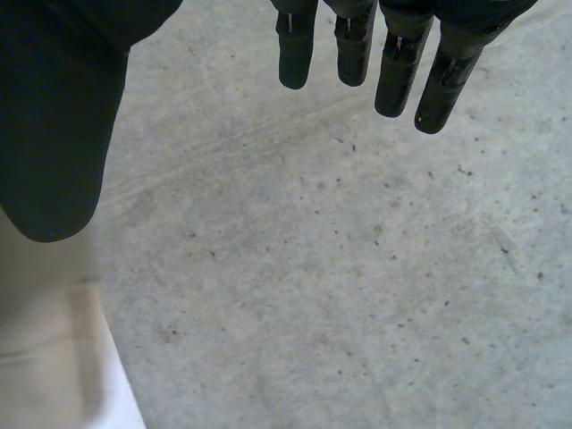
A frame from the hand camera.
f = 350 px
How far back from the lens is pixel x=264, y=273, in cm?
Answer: 50.1 centimetres
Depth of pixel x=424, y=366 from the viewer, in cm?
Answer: 49.1 centimetres
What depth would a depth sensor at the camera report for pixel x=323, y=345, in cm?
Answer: 48.9 centimetres
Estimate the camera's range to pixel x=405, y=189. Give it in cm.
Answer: 53.3 centimetres
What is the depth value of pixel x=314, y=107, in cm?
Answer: 54.7 centimetres
